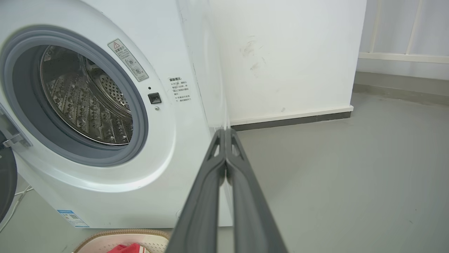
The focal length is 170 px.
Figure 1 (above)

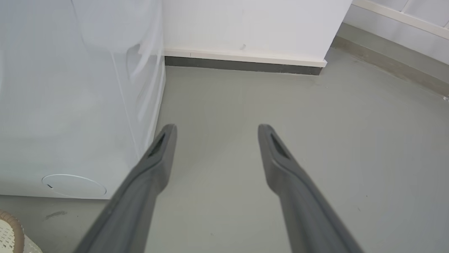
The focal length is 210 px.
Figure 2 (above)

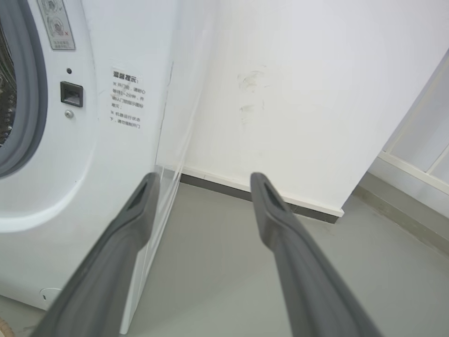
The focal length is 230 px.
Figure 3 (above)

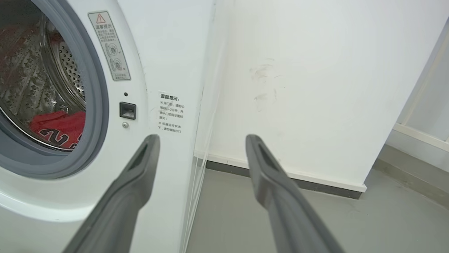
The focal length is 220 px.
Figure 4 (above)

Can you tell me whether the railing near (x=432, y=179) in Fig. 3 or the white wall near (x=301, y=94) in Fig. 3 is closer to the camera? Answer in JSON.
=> {"value": "white wall"}
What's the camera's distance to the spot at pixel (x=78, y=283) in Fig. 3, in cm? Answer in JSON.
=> {"value_cm": 5.8}
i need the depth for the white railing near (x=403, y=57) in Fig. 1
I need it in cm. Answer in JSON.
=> {"value_cm": 109.9}
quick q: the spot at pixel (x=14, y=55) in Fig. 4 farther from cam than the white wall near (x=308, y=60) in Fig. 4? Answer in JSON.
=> {"value": false}
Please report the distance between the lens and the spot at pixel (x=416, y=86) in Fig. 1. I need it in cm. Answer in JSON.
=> {"value_cm": 105.7}
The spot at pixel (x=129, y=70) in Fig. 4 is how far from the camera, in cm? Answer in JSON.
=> {"value_cm": 26.4}
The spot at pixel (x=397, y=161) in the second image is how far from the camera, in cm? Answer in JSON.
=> {"value_cm": 67.6}
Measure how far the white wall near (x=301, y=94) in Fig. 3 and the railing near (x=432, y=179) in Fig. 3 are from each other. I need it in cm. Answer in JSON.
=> {"value_cm": 98.3}
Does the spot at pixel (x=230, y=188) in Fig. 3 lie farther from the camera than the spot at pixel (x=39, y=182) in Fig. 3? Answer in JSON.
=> {"value": true}
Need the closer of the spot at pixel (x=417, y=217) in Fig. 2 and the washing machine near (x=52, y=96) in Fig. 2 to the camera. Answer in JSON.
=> {"value": "washing machine near (x=52, y=96) in Fig. 2"}
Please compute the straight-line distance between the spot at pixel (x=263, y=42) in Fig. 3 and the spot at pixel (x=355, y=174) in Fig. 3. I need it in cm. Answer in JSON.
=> {"value_cm": 60.2}
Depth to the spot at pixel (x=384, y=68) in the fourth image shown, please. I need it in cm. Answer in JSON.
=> {"value_cm": 81.8}
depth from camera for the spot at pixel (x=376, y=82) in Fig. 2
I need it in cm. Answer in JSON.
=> {"value_cm": 99.8}
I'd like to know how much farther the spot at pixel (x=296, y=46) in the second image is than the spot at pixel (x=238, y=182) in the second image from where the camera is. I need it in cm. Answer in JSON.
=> {"value_cm": 31.9}
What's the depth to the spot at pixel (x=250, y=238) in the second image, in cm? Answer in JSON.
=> {"value_cm": 46.0}
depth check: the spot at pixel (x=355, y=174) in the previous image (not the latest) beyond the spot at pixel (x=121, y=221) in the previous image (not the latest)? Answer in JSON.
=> {"value": true}
